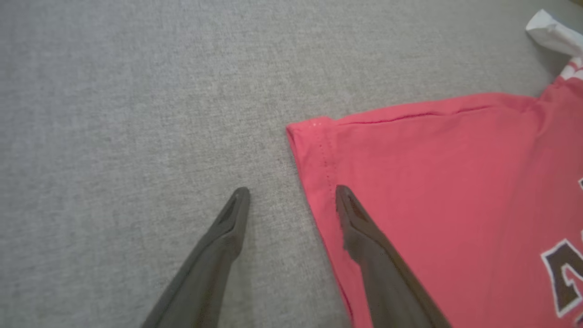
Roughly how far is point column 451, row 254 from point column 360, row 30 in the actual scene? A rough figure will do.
Approximately 15 cm.
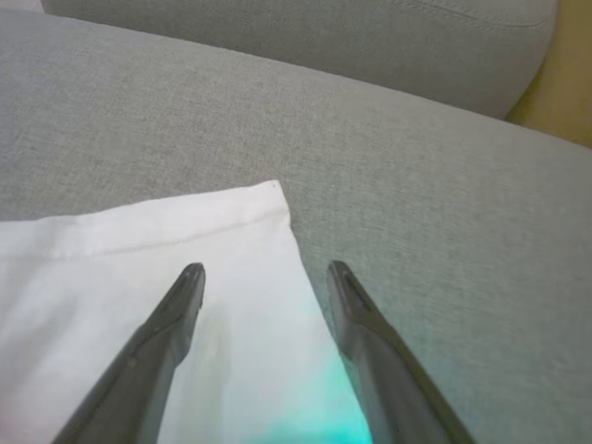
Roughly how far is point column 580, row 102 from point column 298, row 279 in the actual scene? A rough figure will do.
Approximately 38 cm.
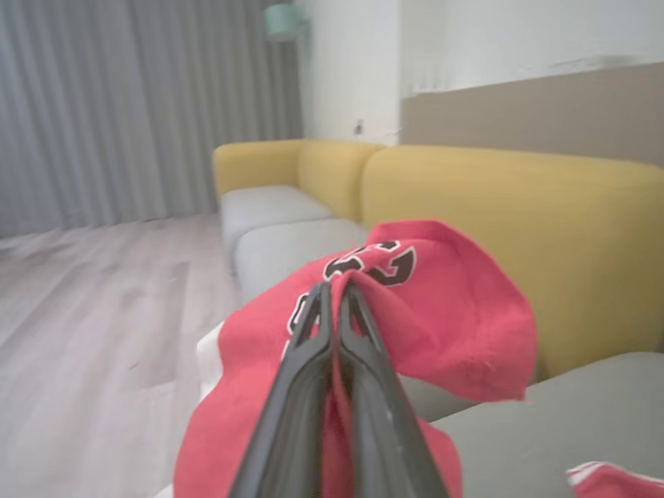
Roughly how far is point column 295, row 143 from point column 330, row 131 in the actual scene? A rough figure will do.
Approximately 30 cm.
